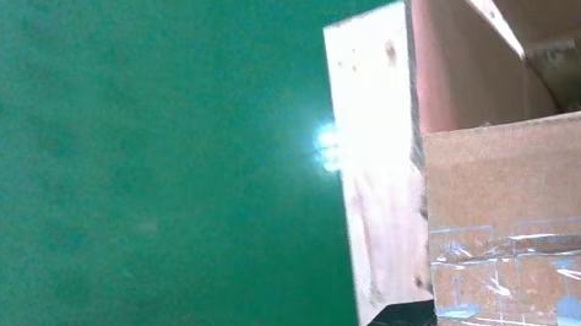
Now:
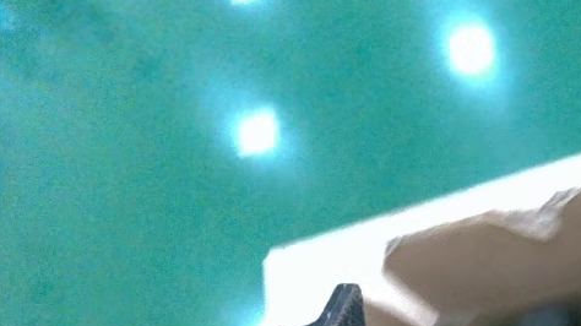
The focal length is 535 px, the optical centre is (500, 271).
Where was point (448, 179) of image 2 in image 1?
out of view
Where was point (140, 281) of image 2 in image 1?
[240, 19]
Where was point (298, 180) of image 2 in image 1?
out of view
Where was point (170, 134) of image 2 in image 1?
out of view
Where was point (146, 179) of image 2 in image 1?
out of view
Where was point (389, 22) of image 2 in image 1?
out of view
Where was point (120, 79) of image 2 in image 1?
out of view
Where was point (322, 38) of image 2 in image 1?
out of view
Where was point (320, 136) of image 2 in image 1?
out of view
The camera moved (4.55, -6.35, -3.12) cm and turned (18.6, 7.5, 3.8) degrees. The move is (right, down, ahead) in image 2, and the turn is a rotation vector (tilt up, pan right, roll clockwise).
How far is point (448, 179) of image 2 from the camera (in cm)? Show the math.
In image 1: out of view, so can't triangulate
Depth by eye ≈ 50.2 cm
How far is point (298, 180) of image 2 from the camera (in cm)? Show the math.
In image 1: out of view, so can't triangulate
Depth by eye ≈ 53.1 cm
